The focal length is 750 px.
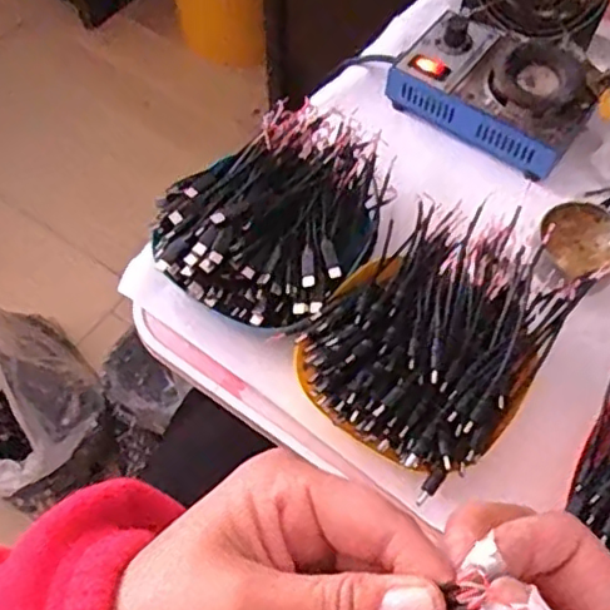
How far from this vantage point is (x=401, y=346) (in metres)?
0.453

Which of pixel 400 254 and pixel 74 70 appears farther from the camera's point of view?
pixel 74 70

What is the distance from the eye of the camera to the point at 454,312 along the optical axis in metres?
0.478

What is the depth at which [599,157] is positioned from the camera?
0.590 metres

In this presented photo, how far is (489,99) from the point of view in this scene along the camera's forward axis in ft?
1.928

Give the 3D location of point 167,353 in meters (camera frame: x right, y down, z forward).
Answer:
(-0.097, 0.034, 0.524)

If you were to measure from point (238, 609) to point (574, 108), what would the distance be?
488 millimetres

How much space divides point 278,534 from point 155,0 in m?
1.398

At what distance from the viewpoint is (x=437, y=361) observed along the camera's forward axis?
0.454 metres

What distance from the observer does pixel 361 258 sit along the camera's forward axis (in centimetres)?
52.4

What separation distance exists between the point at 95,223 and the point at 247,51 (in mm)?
461

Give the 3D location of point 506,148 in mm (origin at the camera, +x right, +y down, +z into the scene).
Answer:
(157, -122, 590)

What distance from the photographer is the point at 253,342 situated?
1.643 ft

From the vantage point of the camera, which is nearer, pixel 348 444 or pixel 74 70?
pixel 348 444

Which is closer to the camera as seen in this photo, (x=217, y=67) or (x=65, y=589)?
(x=65, y=589)

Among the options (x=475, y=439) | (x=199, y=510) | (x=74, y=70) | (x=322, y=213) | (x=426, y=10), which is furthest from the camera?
(x=74, y=70)

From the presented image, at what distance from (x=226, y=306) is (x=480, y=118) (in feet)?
0.836

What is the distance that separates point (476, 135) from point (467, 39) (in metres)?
0.086

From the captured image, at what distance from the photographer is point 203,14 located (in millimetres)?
1411

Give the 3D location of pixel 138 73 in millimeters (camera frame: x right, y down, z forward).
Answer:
(-334, -465, 1493)

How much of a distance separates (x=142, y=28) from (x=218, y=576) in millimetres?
1426

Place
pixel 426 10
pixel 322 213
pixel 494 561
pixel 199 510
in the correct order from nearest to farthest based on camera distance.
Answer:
1. pixel 494 561
2. pixel 199 510
3. pixel 322 213
4. pixel 426 10

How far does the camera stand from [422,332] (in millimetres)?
462
